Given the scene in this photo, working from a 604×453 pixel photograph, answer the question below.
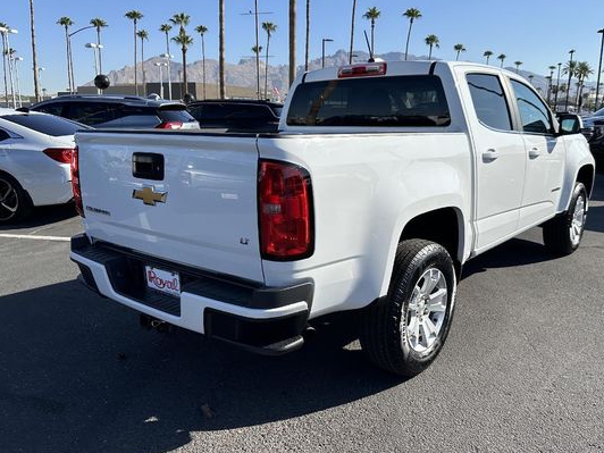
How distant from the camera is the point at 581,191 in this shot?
584 cm

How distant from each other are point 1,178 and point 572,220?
23.7ft

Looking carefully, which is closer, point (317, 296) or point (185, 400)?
point (317, 296)

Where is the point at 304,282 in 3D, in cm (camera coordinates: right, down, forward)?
(1, 26, 249)

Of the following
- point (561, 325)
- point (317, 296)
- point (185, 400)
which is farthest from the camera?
point (561, 325)

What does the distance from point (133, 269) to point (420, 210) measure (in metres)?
1.71

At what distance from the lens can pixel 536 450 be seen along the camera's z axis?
2577mm

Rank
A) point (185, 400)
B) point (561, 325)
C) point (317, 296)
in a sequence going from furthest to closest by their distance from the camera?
point (561, 325) → point (185, 400) → point (317, 296)

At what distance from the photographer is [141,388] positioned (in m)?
3.22

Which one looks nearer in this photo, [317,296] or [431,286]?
[317,296]

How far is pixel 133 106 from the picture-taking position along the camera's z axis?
9735mm

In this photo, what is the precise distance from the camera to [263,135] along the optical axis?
7.85ft

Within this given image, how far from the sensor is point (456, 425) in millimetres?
2793

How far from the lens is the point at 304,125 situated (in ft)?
15.0

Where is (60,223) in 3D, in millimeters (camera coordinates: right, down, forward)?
(-3397, -49, 7623)

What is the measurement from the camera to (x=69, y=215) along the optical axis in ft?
26.8

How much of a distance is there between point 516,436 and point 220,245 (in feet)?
5.90

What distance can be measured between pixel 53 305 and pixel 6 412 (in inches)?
64.3

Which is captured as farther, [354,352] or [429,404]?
[354,352]

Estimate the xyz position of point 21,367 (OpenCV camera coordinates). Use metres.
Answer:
(-1.81, 0.91, 3.50)

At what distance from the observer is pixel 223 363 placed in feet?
11.6

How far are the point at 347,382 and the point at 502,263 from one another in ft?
9.98

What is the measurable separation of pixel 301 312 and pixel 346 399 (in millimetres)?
883
